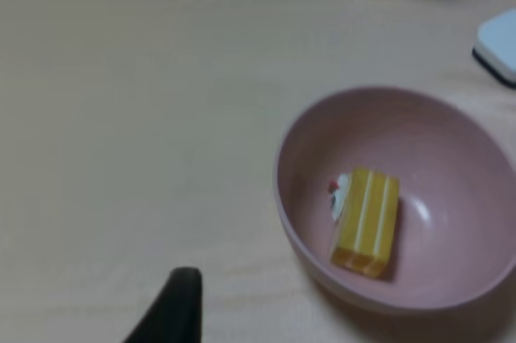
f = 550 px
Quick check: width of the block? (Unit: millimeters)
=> The block: about 40 mm.
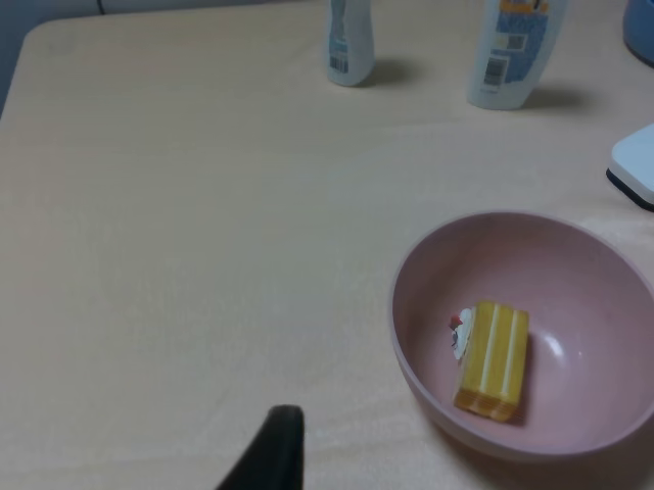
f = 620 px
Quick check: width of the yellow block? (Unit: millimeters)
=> The yellow block: about 41 mm.
